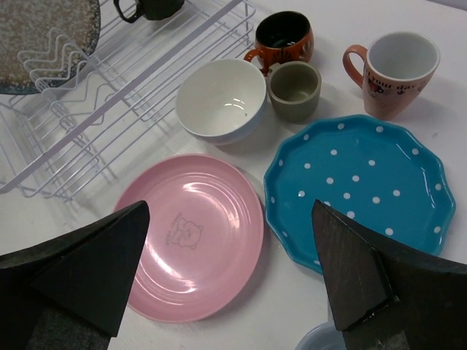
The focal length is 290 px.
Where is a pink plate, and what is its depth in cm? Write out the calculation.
Position in the image: (200, 255)
Opposite edges: (181, 156), (203, 317)
Size in the image = sqrt((203 - 181)**2 + (317 - 156)**2) = 162 px
True size ~ 19.5 cm
Distance = focal length * true size / size in the image = 290 * 19.5 / 162 = 34.9 cm
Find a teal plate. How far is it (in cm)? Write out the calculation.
Position in the image: (362, 164)
Opposite edges: (265, 205), (445, 177)
Size in the image = sqrt((445 - 265)**2 + (205 - 177)**2) = 182 px
True size ~ 19.1 cm
Distance = focal length * true size / size in the image = 290 * 19.1 / 182 = 30.4 cm
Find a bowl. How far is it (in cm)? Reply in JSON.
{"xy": [221, 98], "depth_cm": 39.5}
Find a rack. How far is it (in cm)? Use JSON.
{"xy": [76, 154], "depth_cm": 45.0}
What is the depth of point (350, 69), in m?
0.356
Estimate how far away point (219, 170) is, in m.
0.367
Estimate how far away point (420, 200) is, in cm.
30.4
